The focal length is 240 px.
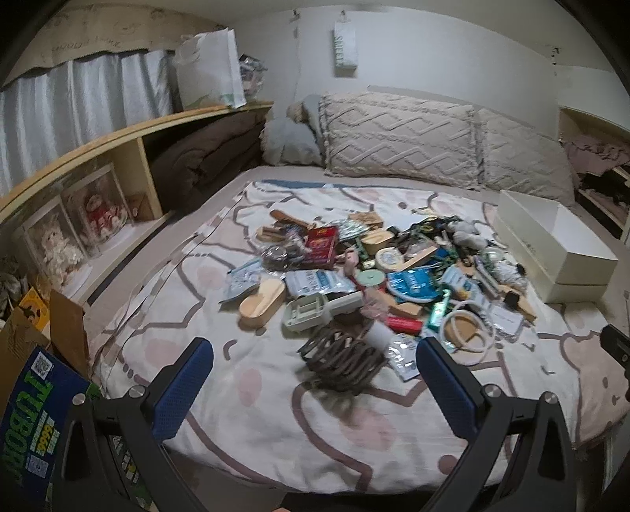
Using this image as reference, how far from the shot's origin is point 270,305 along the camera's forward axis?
0.328 meters

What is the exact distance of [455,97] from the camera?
0.946 metres

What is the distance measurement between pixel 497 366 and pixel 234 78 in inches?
46.02

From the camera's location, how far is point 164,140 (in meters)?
0.662

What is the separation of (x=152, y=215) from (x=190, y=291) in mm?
380

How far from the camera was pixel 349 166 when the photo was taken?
878mm

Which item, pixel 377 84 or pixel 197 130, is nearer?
pixel 197 130

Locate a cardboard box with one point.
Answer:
[32,394]

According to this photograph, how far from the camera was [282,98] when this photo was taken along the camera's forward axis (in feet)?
3.840

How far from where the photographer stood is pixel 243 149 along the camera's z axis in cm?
83.8

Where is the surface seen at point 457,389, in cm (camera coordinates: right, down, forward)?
(5.2, 4.3, 6.8)

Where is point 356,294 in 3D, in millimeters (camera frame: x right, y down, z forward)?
(55, 30, 305)

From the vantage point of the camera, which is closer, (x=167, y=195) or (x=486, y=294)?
(x=486, y=294)

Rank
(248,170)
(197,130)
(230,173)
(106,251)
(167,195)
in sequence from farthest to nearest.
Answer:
(248,170) > (230,173) > (197,130) > (167,195) > (106,251)

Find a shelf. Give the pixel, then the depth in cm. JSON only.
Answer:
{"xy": [118, 158], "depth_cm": 45.0}

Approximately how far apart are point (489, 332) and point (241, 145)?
3.106ft

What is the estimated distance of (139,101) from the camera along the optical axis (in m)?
0.598

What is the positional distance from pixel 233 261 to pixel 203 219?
0.831 feet

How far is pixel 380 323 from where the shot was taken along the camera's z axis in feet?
0.911
